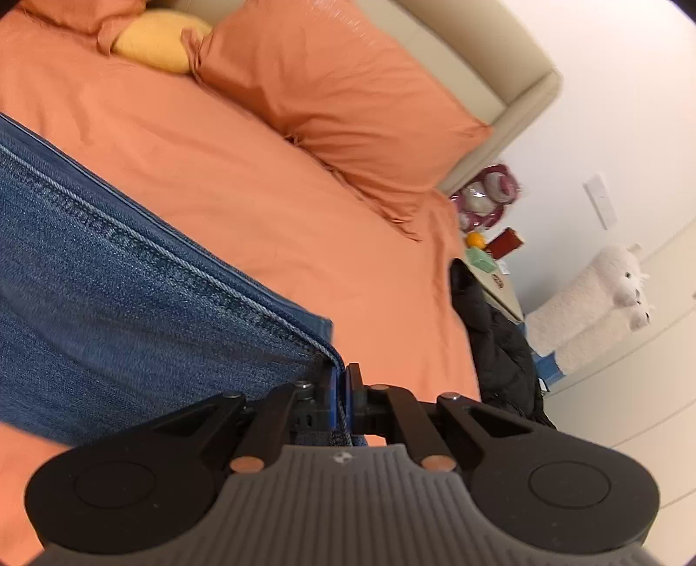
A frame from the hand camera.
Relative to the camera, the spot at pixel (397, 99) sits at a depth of 58.3 centimetres.
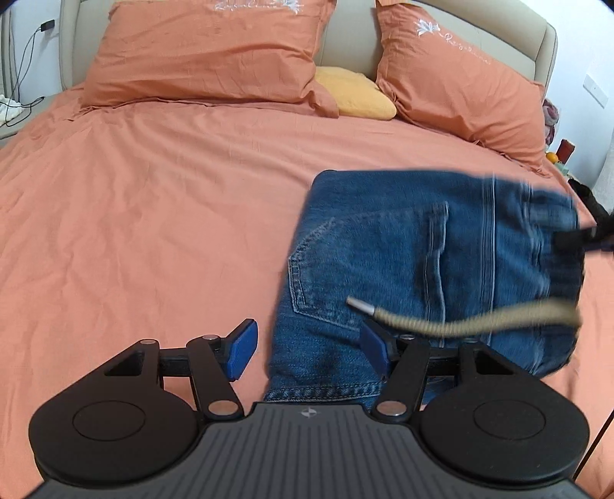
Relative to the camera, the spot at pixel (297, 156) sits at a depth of 43.6 centimetres.
